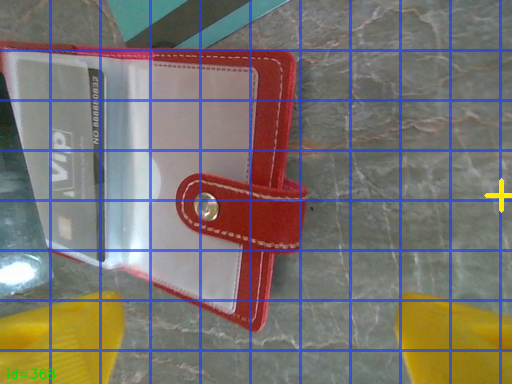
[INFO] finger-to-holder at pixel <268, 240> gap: 0.02 m.
